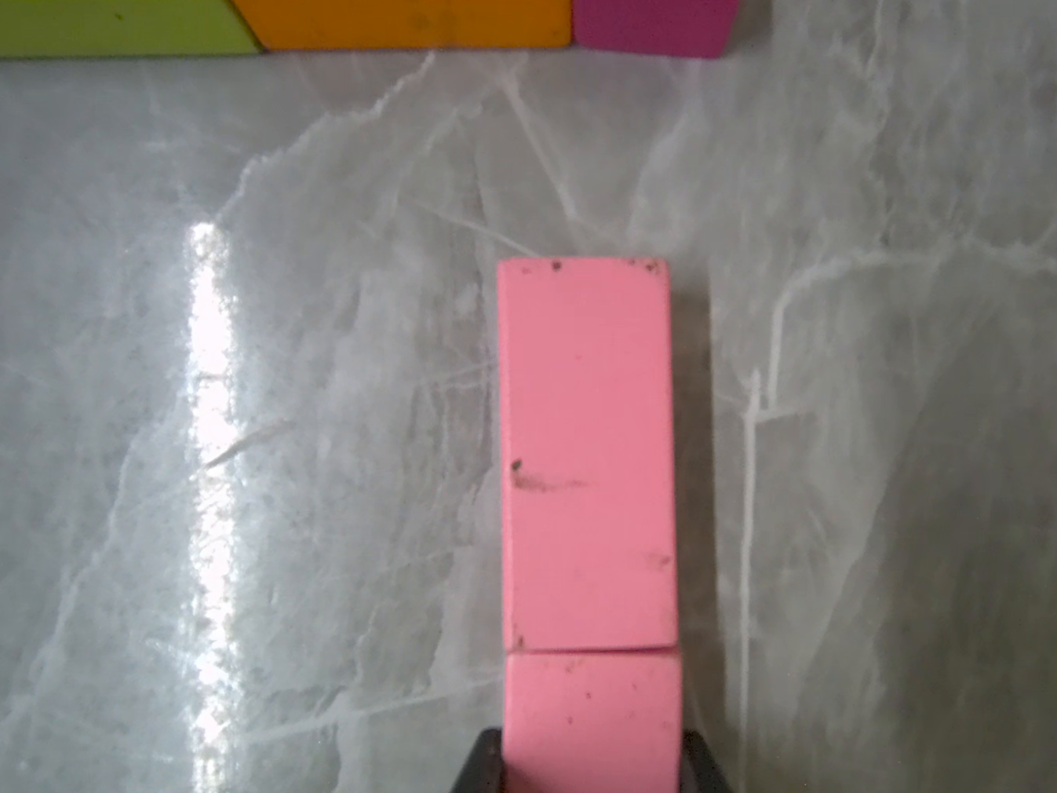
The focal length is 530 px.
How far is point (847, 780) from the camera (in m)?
0.103
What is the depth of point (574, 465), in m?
0.086
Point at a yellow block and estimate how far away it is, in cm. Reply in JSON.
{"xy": [26, 28], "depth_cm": 9.0}
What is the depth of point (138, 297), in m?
0.097
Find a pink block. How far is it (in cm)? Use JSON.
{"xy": [585, 313], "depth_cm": 8.6}
